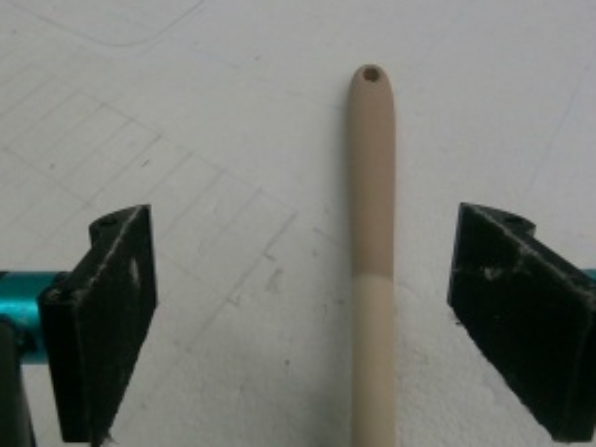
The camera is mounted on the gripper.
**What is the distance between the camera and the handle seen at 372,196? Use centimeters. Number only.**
19.7

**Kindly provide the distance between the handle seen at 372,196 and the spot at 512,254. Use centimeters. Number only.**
11.0

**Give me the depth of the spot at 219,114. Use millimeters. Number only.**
236

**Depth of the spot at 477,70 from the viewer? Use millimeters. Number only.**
258

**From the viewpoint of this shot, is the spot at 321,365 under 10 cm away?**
No

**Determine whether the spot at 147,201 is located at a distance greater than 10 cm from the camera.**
Yes

